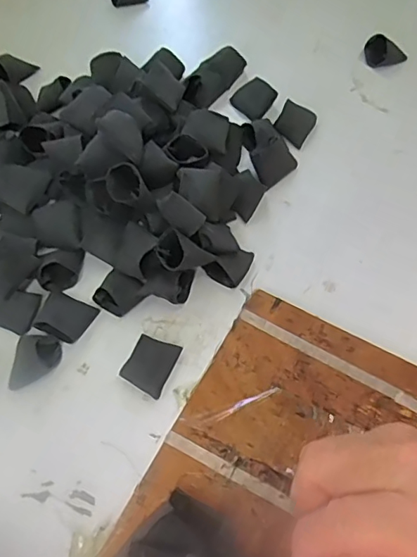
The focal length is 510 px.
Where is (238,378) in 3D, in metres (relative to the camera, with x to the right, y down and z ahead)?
(0.023, 0.076, 0.388)

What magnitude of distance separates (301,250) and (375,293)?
0.242 feet

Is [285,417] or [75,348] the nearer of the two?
[285,417]

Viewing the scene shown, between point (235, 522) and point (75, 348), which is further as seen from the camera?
point (75, 348)

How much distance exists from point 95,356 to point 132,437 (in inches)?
2.83

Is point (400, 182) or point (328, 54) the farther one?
point (328, 54)

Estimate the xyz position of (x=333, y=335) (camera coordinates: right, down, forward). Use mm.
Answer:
(99, 45, 399)

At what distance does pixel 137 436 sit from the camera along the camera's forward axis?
0.385 metres

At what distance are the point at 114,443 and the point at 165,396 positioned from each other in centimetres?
4.9

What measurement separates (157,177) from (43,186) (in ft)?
0.327

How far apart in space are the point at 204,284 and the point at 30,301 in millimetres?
141

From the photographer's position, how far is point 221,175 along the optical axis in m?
0.436

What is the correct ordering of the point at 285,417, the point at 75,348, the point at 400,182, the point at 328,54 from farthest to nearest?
the point at 328,54, the point at 400,182, the point at 75,348, the point at 285,417

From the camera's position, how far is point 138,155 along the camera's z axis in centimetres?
42.5

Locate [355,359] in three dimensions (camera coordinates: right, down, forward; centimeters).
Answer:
(11.4, 6.3, 38.9)

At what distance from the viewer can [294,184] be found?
1.587ft

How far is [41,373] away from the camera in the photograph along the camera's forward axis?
0.411m

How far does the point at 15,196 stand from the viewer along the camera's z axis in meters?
0.451

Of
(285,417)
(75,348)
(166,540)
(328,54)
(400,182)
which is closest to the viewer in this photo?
(166,540)

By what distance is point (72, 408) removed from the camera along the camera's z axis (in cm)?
40.0

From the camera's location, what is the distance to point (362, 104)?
522mm

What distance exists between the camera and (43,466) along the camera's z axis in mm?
382

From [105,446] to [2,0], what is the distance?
0.588 meters
